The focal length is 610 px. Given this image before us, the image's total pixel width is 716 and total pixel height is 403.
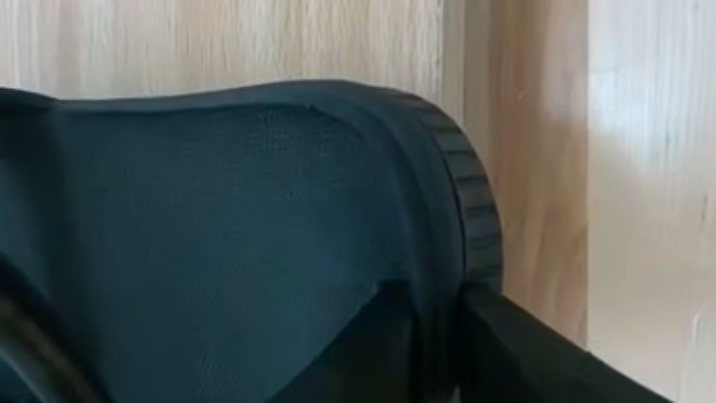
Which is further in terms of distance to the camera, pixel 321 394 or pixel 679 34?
pixel 679 34

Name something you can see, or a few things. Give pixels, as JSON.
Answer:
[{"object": "black slide", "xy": [210, 262]}]

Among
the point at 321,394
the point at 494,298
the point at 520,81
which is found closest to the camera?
the point at 321,394

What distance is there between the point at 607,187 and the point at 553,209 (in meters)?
0.015

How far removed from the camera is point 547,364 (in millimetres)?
72

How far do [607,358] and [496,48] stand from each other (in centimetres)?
8.8

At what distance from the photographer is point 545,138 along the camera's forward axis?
6.33 inches

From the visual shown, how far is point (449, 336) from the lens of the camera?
10.1cm

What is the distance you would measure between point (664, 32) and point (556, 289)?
70mm

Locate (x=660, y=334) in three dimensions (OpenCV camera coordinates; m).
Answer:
(0.076, 0.033, 0.150)

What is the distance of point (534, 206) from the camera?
6.46 inches

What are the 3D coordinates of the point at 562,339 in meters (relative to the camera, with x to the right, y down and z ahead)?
(0.027, 0.018, 0.079)

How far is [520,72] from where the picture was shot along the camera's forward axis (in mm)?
163

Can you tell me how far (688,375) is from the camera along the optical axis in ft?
0.481

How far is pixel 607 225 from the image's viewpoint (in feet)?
0.505

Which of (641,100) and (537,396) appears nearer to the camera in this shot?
(537,396)

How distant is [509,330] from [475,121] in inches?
3.71

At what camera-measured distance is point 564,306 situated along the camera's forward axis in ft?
0.531
